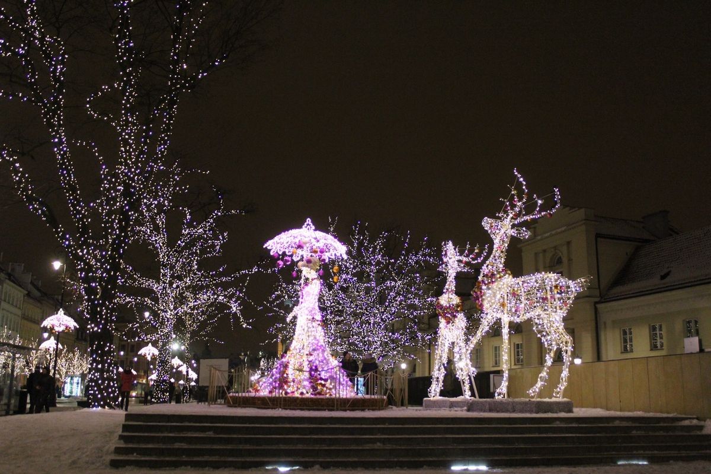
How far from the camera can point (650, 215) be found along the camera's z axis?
39938 mm

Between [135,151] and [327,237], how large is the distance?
8.05m

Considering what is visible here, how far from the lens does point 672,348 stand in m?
30.6

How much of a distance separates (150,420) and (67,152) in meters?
11.8

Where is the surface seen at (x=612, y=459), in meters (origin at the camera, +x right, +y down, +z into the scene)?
(5.46, 4.72, 13.77)

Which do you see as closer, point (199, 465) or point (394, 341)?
point (199, 465)

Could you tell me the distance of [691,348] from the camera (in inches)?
753

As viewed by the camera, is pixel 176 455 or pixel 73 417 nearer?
pixel 176 455

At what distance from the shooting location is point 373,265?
129 ft

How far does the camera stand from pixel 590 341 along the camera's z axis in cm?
3538

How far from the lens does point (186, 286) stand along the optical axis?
31.4 m

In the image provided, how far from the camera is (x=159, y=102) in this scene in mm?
22578

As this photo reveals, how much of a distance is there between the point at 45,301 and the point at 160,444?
73.5 metres

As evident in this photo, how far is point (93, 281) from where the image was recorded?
21.7 meters

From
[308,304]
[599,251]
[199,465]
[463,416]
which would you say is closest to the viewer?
[199,465]

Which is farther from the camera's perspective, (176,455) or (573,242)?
(573,242)

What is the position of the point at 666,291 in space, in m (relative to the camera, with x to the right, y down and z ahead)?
(14.94, 2.62, 31.19)

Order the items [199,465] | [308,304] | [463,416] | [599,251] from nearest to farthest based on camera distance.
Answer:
[199,465] < [463,416] < [308,304] < [599,251]

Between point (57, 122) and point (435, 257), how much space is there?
24.7 metres

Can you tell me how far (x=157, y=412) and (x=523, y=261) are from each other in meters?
32.6

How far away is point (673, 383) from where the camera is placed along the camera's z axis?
17.8m

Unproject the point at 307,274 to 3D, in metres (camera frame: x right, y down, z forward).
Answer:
(-1.40, 1.11, 19.06)

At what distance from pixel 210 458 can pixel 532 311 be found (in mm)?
10128
